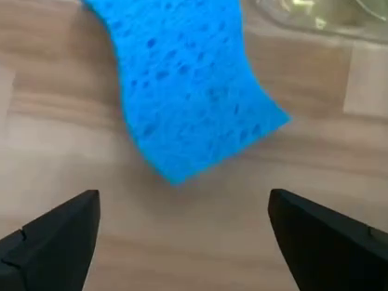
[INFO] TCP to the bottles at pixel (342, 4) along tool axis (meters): 0.08
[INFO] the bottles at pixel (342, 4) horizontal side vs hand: right
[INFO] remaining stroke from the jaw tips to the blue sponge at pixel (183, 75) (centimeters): 5
